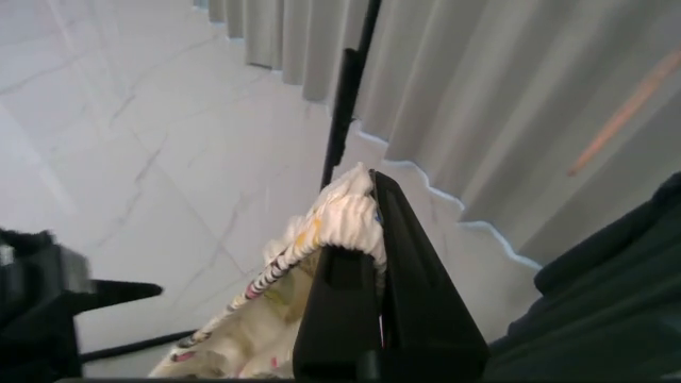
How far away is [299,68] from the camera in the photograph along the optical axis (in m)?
1.702

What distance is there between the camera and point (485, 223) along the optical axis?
1.374m

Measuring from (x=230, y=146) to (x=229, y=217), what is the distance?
1.201 feet

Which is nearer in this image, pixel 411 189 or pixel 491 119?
pixel 491 119

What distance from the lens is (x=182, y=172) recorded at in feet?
4.332

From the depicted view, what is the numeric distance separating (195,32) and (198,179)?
1134 mm

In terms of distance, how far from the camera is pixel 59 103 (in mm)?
1440

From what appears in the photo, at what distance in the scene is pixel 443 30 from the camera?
1144 mm

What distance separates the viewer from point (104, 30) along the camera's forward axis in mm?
1853

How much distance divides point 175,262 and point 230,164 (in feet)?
1.501

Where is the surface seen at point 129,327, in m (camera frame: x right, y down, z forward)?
(-0.577, 0.377, 0.940)

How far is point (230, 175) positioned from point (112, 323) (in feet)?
2.063

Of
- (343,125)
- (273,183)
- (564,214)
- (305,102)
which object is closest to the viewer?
(343,125)

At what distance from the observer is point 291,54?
1.671 m

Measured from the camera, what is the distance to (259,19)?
1.682m

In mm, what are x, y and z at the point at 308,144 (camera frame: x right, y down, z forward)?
(-135, -207, 1539)

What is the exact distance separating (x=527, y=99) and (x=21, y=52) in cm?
219.1

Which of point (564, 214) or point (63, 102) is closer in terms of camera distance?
point (564, 214)

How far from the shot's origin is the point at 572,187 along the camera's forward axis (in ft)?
3.470

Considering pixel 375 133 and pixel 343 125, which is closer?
pixel 343 125

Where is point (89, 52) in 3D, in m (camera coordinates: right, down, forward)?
(-1.247, -0.692, 1.708)

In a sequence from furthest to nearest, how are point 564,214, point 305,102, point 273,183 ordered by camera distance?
1. point 305,102
2. point 273,183
3. point 564,214

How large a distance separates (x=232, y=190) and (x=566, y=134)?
1130 mm
